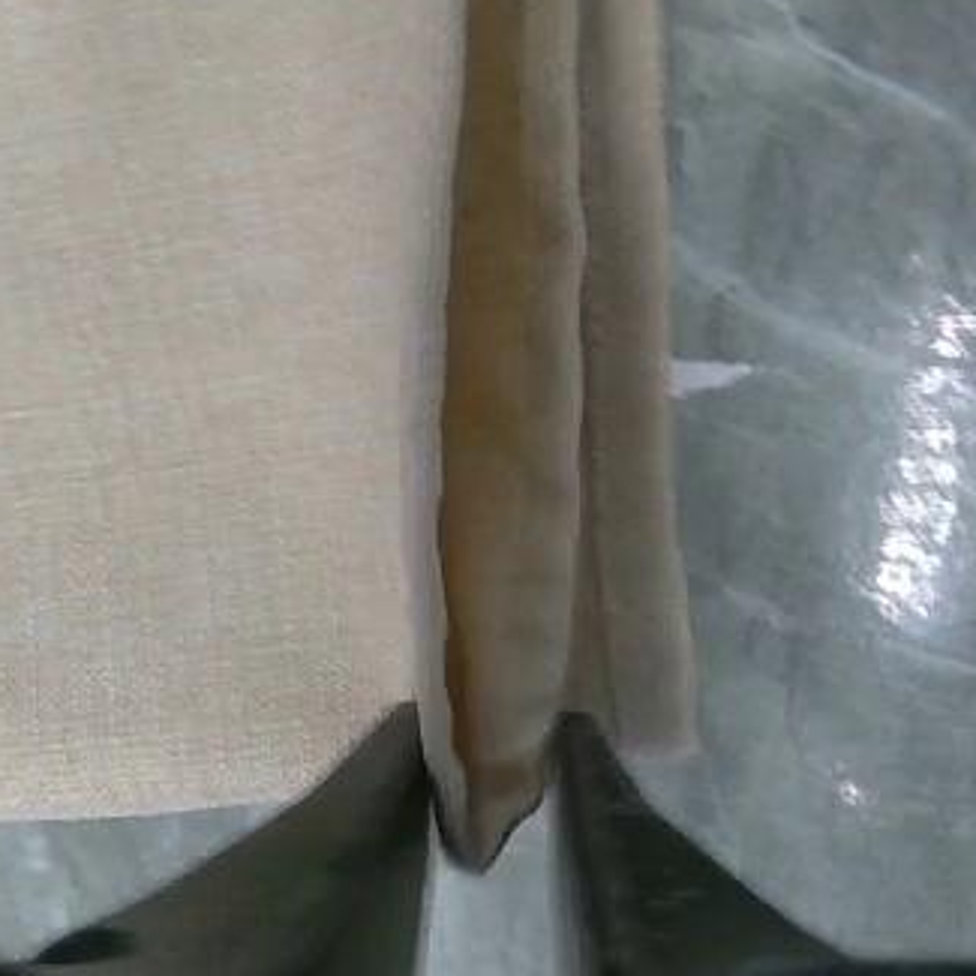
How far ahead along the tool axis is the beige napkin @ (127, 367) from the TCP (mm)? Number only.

42

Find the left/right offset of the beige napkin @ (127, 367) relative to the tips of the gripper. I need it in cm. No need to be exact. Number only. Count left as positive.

5

